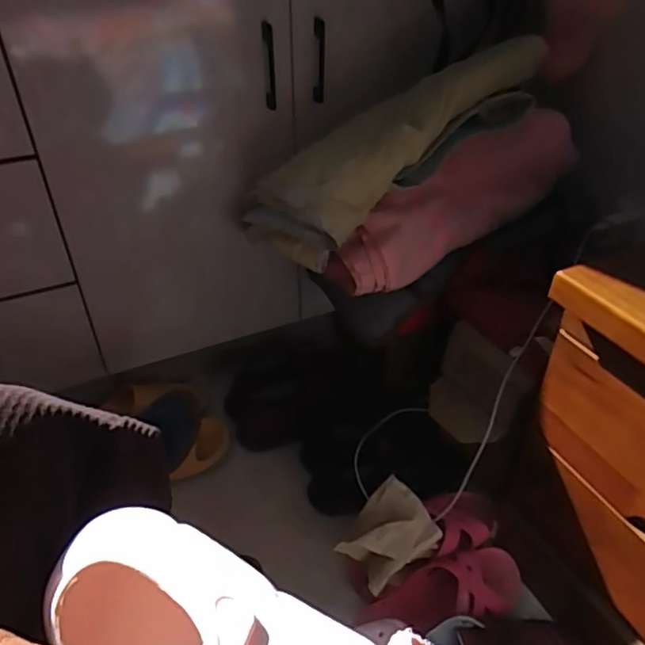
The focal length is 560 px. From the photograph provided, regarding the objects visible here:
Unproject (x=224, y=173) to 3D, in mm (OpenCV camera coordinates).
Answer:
(-181, -275, 1040)

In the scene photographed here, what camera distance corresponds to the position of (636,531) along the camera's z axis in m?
0.593

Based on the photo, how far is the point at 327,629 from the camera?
0.282 metres

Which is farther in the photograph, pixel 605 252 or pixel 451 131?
pixel 605 252

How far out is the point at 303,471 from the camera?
0.952 meters

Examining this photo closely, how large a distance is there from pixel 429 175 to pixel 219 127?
1.285 ft

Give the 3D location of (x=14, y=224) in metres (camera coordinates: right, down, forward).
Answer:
(-0.459, -0.146, 0.837)

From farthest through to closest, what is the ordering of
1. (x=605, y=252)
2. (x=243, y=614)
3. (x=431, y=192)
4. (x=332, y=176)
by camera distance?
(x=605, y=252) → (x=431, y=192) → (x=332, y=176) → (x=243, y=614)

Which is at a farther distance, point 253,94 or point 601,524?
point 253,94

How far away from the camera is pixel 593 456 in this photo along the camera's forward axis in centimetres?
62.3

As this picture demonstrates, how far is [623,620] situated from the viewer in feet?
2.196

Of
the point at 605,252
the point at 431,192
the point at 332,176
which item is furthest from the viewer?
the point at 605,252

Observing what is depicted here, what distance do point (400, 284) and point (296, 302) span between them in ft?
0.836

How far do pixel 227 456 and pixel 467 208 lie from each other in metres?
0.579

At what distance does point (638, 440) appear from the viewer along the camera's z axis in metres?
0.558

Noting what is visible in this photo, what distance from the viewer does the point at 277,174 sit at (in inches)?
33.53

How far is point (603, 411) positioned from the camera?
590 mm

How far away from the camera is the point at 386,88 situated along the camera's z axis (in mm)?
859

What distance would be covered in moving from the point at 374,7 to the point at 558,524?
0.782 metres

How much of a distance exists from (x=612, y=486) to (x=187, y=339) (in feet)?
2.402

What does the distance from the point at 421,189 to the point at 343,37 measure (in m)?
0.237

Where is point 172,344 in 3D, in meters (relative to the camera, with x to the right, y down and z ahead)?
(-0.280, 0.041, 1.046)
